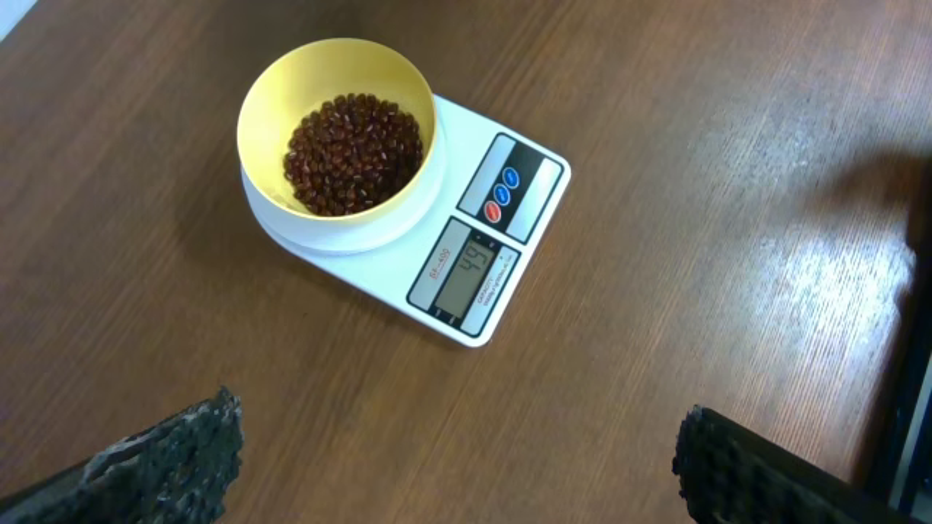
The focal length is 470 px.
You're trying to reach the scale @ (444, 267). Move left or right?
left
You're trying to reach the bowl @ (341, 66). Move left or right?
left
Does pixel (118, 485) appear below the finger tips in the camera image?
yes
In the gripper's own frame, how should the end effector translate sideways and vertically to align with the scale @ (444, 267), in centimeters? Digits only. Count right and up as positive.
(-1.5, -7.2)
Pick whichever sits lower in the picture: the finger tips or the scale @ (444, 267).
the finger tips
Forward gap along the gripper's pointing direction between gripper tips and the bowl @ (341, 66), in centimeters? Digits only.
26.4
